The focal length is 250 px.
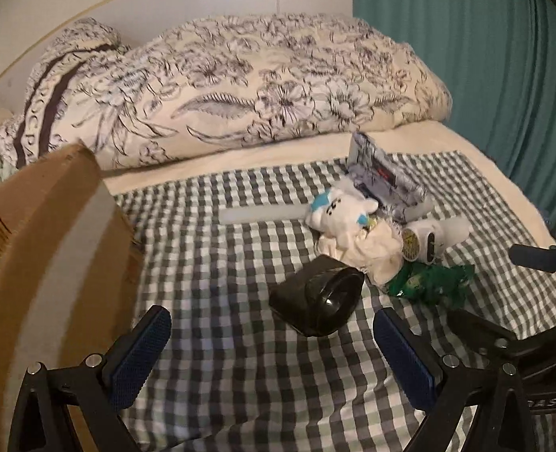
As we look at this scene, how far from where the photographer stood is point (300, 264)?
245 millimetres

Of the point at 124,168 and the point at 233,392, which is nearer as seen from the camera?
the point at 233,392

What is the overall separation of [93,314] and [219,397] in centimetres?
11.2

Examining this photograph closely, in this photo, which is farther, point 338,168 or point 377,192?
point 338,168

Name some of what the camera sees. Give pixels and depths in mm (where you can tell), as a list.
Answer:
- round dish (318, 298): 169 mm
- cardboard box (37, 252)

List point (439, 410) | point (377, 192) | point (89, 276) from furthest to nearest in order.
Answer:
point (377, 192)
point (89, 276)
point (439, 410)

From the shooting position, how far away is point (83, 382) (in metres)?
0.046

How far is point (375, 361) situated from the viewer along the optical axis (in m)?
0.165

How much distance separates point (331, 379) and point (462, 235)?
0.218 metres

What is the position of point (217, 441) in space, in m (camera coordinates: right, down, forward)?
(-0.043, 0.153, 0.121)

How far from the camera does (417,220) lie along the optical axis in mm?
234

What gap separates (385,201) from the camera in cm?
27.2

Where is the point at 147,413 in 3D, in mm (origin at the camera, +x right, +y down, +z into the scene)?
(-103, 147, 132)

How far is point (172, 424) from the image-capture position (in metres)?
0.129

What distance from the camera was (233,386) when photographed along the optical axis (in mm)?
159

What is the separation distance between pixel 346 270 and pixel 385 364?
8.6 centimetres

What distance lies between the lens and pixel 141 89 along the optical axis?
0.334 m

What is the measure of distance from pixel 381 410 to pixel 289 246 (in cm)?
18.5
